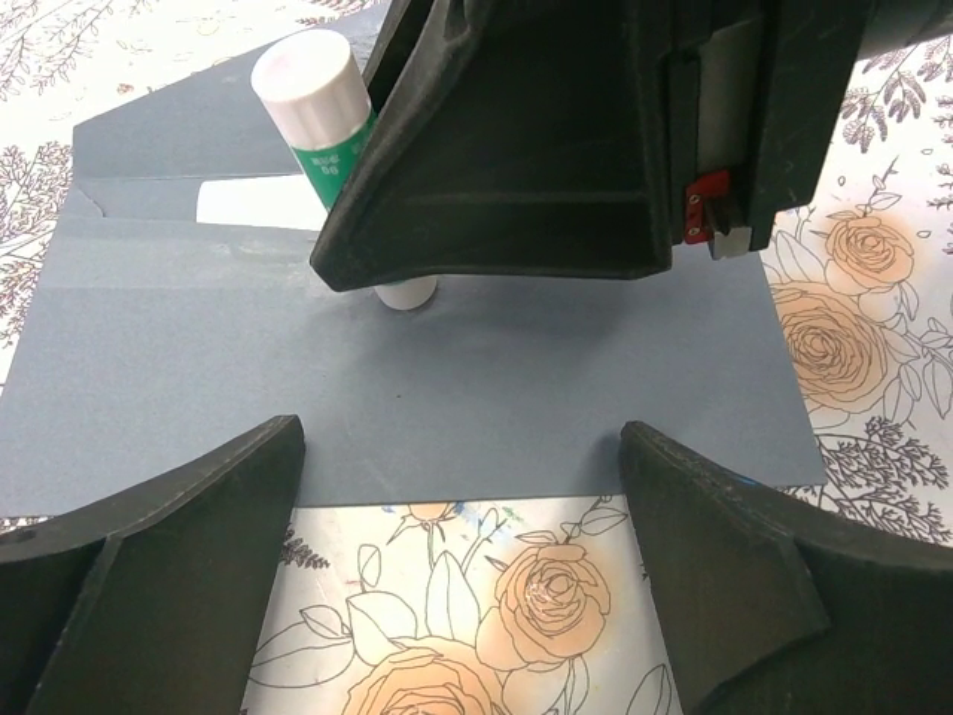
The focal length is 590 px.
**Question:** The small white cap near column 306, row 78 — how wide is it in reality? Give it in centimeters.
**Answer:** Looks like 1.9 cm.

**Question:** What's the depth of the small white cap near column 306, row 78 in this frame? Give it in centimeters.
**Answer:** 10.7 cm, roughly.

